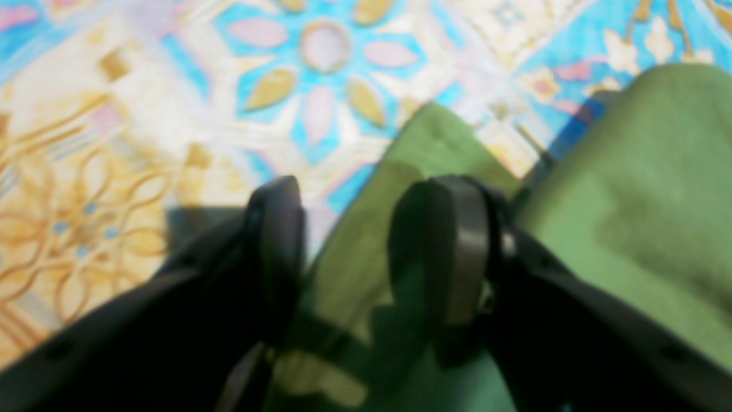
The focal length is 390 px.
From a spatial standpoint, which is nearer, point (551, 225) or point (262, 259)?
point (262, 259)

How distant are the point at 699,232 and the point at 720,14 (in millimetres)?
96

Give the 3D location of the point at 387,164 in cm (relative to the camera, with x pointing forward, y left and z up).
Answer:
(12.1, -0.7, 1.2)

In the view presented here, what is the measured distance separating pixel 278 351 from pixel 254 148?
0.188 feet

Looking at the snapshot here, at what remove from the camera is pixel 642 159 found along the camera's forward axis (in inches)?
4.69

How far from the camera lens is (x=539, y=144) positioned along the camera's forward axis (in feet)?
0.430

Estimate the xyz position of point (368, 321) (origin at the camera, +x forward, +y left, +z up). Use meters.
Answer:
(0.105, -0.001, -0.031)

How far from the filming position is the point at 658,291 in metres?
0.120

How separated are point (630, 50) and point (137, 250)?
17.7cm

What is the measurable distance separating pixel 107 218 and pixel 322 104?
0.223 feet

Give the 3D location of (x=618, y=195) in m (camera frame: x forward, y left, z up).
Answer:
(0.117, -0.077, 0.003)

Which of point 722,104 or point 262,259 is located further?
point 722,104

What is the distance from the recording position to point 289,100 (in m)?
0.120

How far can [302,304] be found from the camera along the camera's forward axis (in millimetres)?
105

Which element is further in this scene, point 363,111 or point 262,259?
point 363,111

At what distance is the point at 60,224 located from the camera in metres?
0.107

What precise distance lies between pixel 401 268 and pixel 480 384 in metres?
0.038

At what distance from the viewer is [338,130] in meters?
0.121

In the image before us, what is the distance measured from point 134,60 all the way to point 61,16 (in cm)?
2.2

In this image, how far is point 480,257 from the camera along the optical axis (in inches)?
3.21

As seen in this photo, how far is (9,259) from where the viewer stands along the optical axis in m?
0.104
